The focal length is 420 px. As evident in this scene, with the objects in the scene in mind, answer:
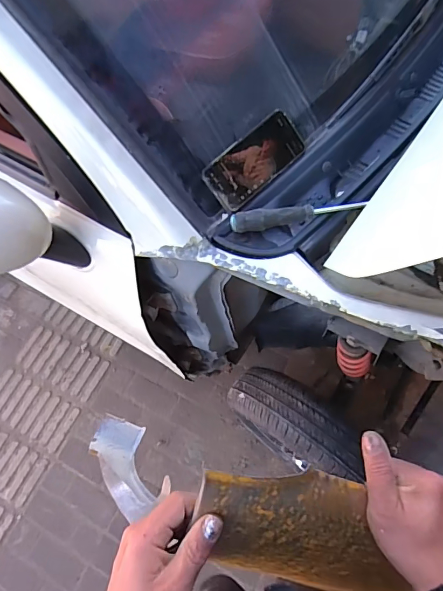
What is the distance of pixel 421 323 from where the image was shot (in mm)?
536

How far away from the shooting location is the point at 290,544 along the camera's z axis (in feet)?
1.340

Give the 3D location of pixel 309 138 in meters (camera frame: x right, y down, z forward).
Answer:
(0.136, -0.243, 0.646)

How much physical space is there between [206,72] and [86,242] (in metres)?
1.756

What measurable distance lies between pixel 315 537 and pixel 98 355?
4.368ft

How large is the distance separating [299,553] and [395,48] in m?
0.725

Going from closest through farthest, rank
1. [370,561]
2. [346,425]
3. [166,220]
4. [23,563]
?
[370,561] < [166,220] < [346,425] < [23,563]

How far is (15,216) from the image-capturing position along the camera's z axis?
604mm

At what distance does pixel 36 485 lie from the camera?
145.4 centimetres

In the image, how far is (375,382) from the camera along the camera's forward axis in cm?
143.7

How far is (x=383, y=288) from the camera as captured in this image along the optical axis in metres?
0.624

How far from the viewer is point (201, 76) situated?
6.906 ft

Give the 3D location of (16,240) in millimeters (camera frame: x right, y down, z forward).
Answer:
(-307, -83, 626)

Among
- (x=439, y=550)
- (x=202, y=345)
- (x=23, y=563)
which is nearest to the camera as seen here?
(x=439, y=550)

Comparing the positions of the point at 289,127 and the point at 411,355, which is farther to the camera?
the point at 411,355

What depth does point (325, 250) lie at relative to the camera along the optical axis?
618mm

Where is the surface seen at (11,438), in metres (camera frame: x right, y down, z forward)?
(-0.775, 0.525, 1.536)

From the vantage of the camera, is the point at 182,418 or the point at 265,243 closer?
the point at 265,243

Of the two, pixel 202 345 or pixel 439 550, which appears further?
pixel 202 345

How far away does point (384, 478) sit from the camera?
15.45 inches

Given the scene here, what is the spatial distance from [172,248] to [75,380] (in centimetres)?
115.1

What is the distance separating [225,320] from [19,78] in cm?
52.7

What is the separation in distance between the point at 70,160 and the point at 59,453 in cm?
122.7
